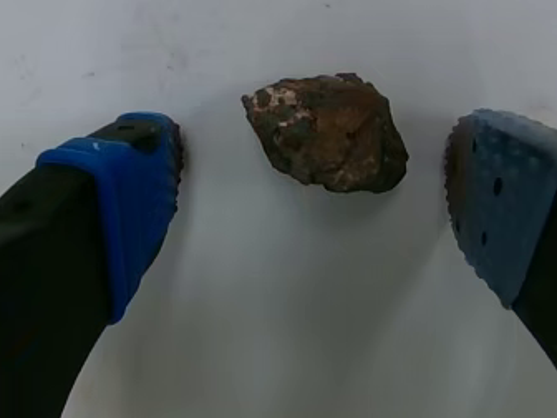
Tell me how far into the scene the rough brown mineral sits, measured from the camera.
=> roughly 97 mm
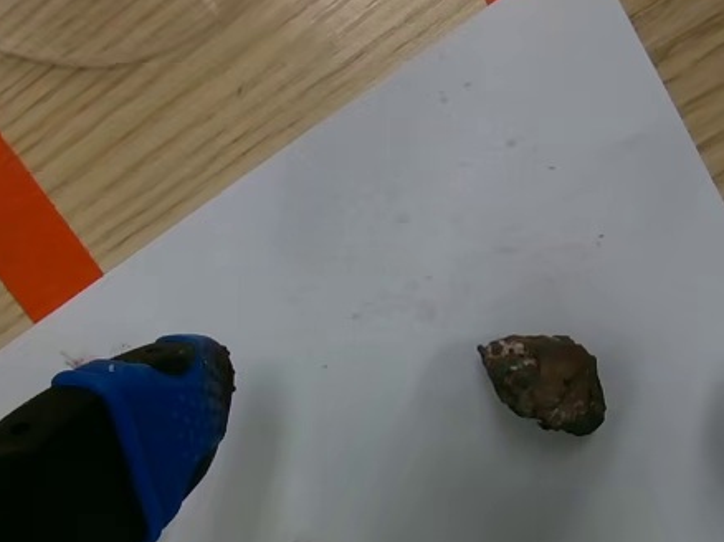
Tell me how far into the scene the white paper sits, measured from the camera.
=> roughly 130 mm
